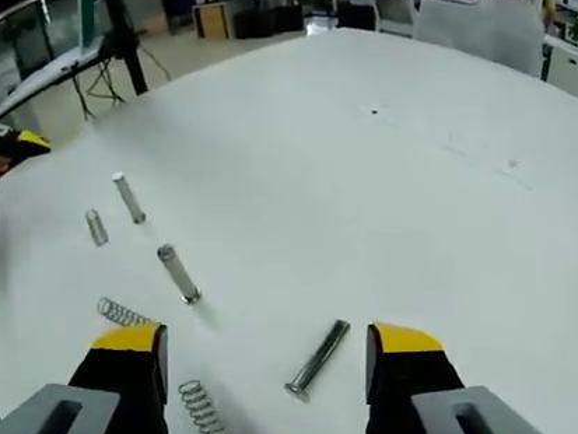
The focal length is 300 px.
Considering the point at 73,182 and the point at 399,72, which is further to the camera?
the point at 399,72

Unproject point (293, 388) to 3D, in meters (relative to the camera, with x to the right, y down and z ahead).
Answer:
(0.005, 0.108, 0.165)

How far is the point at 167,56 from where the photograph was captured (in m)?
3.817

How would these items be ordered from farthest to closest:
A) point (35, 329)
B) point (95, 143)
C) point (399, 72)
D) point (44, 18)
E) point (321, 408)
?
point (44, 18) → point (399, 72) → point (95, 143) → point (35, 329) → point (321, 408)

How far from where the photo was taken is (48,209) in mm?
312

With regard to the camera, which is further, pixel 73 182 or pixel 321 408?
pixel 73 182

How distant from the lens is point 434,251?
9.08 inches

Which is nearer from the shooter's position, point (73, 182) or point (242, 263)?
point (242, 263)

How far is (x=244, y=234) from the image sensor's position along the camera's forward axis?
26.2cm

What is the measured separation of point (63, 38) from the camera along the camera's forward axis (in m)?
3.341

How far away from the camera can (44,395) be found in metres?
0.046

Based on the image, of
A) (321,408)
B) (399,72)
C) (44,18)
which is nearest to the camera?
(321,408)

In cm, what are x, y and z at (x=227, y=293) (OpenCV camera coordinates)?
(-4.6, 5.9, 22.0)

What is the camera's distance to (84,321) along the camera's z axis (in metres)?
0.197

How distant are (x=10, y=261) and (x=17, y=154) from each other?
0.448 feet

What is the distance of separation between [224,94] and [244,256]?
1.278 ft

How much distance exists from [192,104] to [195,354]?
0.459 m

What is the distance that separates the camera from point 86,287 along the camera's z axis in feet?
0.733

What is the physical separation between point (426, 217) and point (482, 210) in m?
0.069

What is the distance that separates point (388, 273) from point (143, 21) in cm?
621.9

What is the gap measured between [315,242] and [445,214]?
0.132 metres

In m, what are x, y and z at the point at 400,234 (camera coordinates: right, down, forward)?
(0.099, 0.016, 0.248)

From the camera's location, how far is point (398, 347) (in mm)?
87
